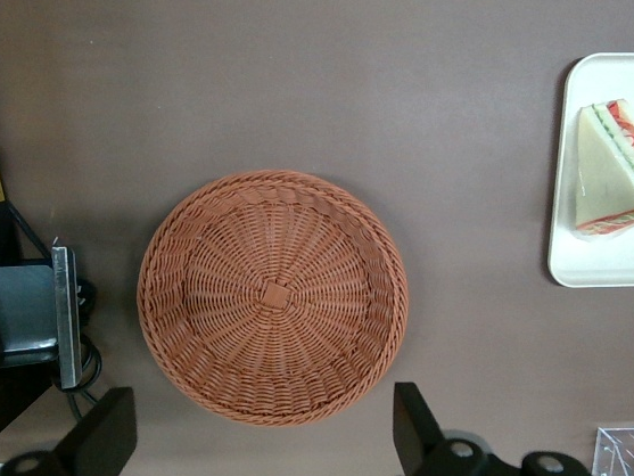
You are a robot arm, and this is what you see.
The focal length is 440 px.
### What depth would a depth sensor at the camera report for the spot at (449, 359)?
55.2 cm.

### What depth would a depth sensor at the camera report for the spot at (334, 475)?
58.5 cm.

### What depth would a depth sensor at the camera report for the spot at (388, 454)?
57.9 cm.

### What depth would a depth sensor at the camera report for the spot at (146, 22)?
47.2 cm.

